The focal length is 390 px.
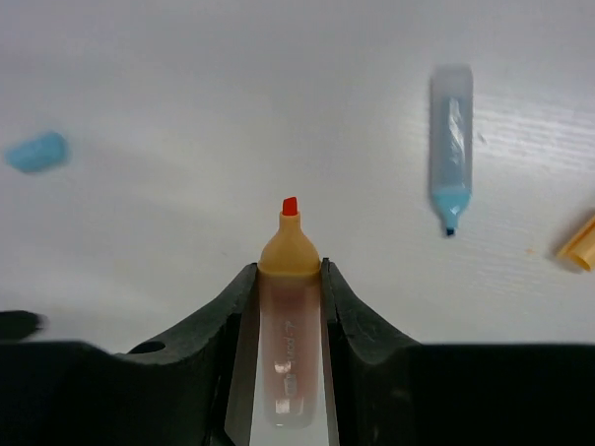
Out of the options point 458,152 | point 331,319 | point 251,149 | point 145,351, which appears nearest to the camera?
point 145,351

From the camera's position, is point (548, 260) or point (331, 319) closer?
point (331, 319)

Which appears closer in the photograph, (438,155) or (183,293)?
(438,155)

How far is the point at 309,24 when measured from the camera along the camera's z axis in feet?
0.862

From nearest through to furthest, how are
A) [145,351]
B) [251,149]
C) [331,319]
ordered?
[145,351], [331,319], [251,149]

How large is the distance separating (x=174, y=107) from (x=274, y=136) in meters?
0.081

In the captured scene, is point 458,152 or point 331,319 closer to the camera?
point 331,319

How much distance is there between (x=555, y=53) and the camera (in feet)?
0.750

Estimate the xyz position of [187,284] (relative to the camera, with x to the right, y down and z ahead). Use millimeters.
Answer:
(-81, 45, 289)

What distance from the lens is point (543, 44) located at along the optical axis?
0.230m

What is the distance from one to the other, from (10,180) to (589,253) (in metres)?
0.421

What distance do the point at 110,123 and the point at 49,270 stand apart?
0.130m

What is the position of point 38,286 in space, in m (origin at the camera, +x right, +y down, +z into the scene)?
(-0.213, 0.052, 0.322)

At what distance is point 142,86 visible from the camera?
0.965ft

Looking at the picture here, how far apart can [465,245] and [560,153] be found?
0.256 ft

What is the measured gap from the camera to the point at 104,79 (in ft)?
0.990

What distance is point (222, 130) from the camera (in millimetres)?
280

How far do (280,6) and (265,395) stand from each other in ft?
0.805

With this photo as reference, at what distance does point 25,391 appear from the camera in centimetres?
3.2

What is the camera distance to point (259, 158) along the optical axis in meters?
0.274

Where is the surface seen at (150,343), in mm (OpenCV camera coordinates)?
(-30, 24, 79)

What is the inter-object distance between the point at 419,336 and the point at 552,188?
0.122m

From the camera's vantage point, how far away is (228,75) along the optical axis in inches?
10.93
